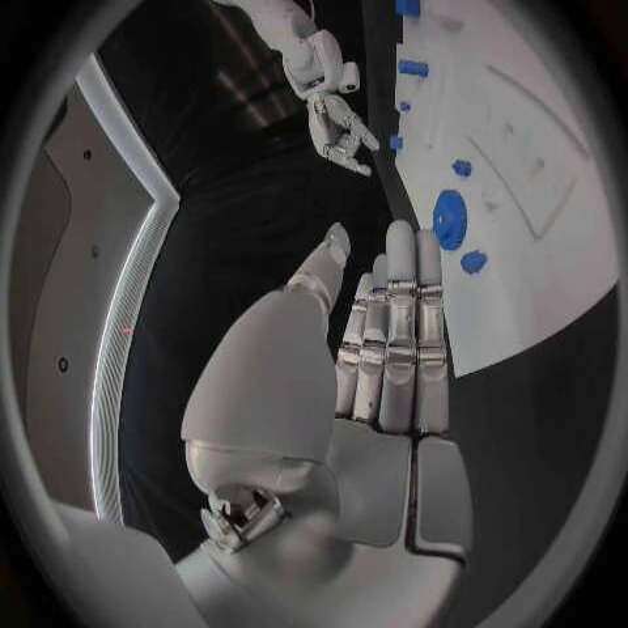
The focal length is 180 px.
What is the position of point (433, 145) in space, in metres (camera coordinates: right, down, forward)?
(0.161, -0.188, 0.177)

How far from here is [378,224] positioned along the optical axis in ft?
2.561

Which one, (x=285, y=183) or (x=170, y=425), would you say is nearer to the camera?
(x=170, y=425)

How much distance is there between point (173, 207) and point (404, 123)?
72.22 inches

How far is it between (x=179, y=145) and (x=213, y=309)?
126.0 centimetres

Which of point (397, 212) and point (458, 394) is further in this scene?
point (397, 212)

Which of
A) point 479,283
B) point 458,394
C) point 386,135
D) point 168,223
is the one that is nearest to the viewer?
point 479,283

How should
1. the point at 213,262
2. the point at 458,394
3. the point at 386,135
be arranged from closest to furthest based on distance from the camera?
the point at 458,394 → the point at 386,135 → the point at 213,262

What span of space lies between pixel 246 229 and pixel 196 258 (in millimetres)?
359

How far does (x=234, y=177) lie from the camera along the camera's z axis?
115.3 cm

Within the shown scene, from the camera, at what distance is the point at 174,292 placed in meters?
0.879

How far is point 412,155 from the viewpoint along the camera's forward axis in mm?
249

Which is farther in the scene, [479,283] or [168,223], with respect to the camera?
[168,223]

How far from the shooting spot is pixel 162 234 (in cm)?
110.3

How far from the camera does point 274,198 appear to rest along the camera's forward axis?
3.141ft

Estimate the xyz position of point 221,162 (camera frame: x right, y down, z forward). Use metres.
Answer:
(-0.806, -1.016, 1.176)

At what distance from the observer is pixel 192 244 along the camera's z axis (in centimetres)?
99.5

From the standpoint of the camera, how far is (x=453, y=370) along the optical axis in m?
0.199

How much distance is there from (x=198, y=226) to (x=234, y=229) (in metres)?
0.388

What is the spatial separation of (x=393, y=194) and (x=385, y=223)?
37.8 cm

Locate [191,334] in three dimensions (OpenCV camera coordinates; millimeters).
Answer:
(-627, 80, 762)

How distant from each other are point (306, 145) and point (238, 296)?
3.351 feet

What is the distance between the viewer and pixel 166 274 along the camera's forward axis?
95.4 centimetres
